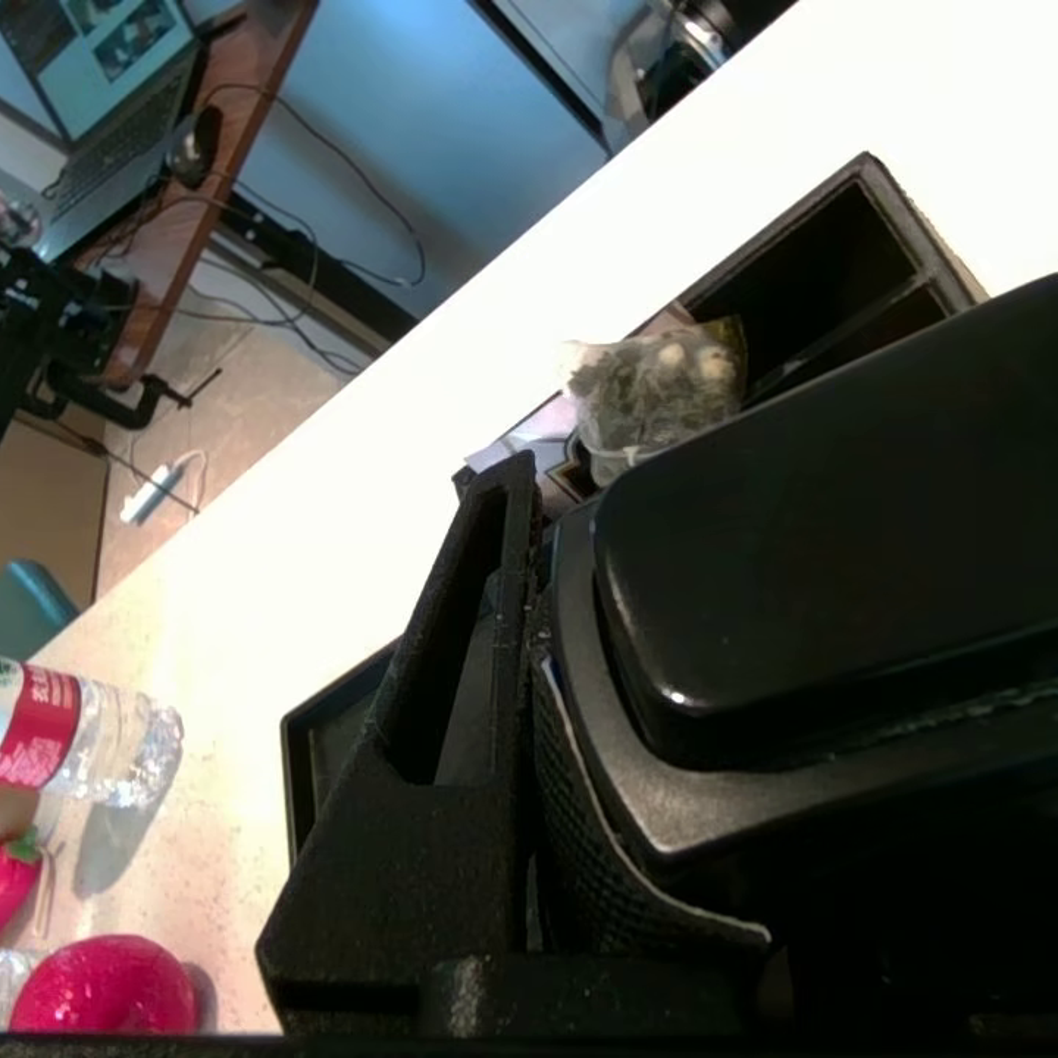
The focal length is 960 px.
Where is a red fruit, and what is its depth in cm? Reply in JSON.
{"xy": [112, 986], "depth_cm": 41.2}
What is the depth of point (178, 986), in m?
0.434
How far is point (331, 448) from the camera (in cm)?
55.1
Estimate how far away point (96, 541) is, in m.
2.904
